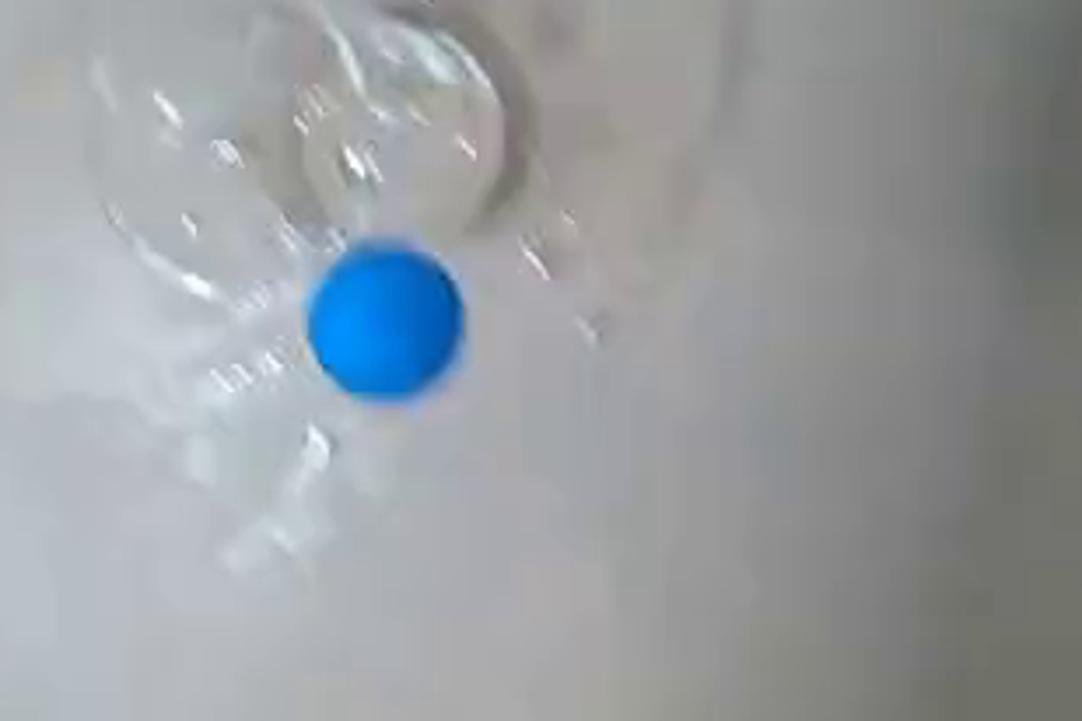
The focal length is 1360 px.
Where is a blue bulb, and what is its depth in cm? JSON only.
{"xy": [386, 323], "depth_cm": 28.9}
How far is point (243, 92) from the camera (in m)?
0.51
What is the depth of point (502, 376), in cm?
48.7
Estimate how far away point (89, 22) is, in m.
0.53
